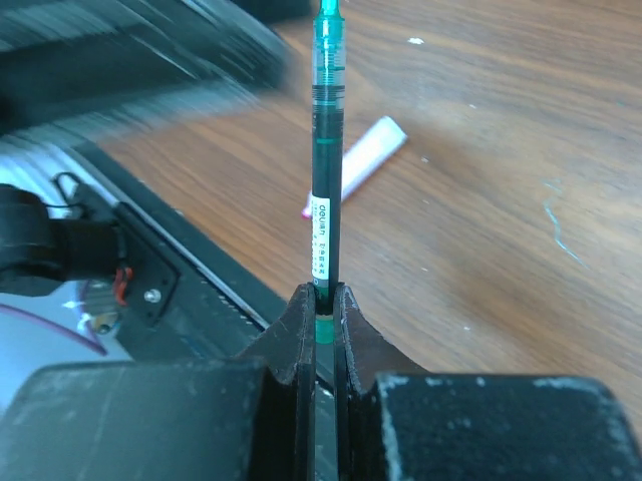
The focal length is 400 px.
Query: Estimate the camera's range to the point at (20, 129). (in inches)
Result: 3.9
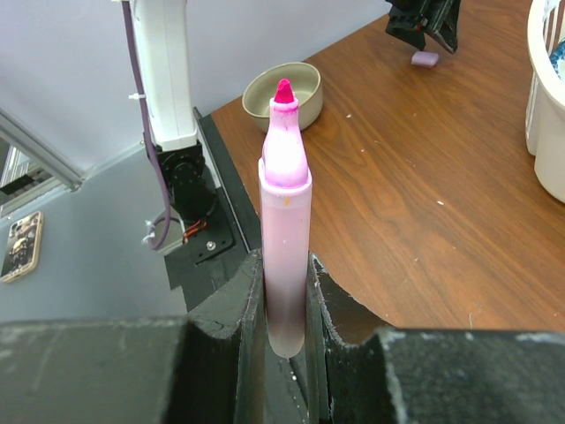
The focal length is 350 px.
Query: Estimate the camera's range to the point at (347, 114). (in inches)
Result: 23.7
